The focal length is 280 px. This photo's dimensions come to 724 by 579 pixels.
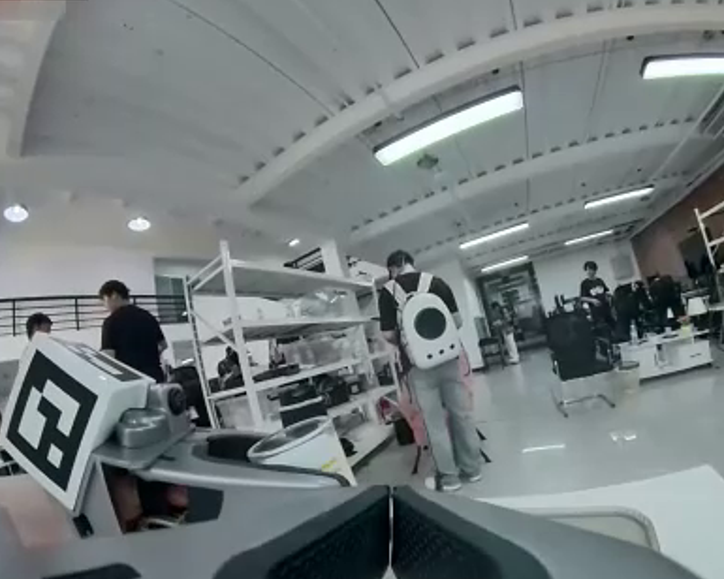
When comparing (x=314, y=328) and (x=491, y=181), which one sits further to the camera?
(x=491, y=181)

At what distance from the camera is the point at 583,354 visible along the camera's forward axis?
213.2 cm

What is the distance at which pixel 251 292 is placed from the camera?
2649mm

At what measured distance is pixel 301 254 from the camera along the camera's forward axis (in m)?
7.407

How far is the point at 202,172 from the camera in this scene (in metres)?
2.463

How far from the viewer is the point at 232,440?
179 mm

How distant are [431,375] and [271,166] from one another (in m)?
2.248

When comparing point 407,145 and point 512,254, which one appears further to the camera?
point 512,254

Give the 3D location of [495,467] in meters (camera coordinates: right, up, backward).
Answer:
(0.975, -1.285, -1.668)

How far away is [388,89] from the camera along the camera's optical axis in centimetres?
195.7

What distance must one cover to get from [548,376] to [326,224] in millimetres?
4049

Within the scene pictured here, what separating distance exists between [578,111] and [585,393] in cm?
305.5

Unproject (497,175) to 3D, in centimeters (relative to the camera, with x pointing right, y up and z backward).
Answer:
(168.6, 151.7, -337.1)

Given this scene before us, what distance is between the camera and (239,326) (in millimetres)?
1782

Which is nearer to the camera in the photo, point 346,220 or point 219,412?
point 219,412

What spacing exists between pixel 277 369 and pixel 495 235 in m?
4.136

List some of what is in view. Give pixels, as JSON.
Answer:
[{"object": "cup", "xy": [301, 444]}]

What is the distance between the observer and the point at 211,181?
2.635m
